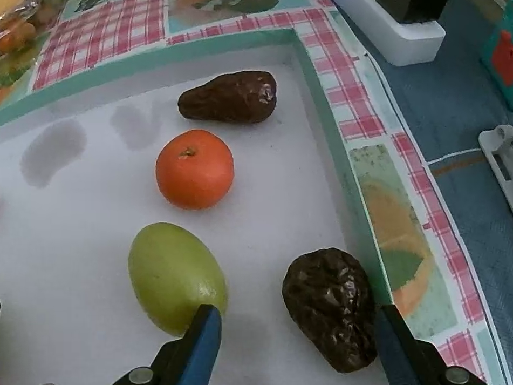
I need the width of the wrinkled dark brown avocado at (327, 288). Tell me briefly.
In reality, the wrinkled dark brown avocado at (327, 288) is 3.4 cm wide.
